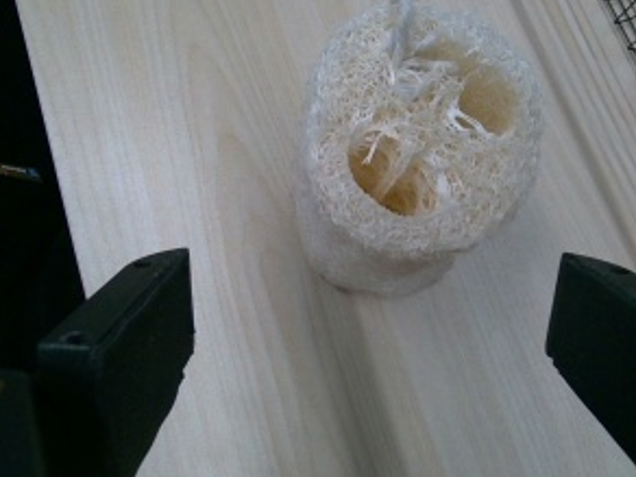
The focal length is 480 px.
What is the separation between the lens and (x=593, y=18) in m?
0.20

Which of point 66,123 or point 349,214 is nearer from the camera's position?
point 349,214

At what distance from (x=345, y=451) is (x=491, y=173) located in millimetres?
114

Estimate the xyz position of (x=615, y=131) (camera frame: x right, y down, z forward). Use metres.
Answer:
(0.124, -0.044, 0.194)

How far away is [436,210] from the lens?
11.1cm

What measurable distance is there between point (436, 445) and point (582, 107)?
14.9 cm

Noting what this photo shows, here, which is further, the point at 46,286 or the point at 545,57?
the point at 46,286

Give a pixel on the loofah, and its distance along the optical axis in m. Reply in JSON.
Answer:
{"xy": [421, 142], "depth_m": 0.112}

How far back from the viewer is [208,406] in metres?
0.17

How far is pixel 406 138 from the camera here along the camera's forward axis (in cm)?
11.2

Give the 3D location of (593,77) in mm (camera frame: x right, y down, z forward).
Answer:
(117, -69, 199)

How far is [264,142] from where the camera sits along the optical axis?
194mm

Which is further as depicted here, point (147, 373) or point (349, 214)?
point (349, 214)

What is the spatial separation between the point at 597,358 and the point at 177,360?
75 millimetres

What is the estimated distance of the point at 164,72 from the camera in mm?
201

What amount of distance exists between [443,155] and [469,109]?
0.054 ft

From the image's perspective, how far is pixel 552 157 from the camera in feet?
0.63

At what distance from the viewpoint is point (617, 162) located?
191 mm
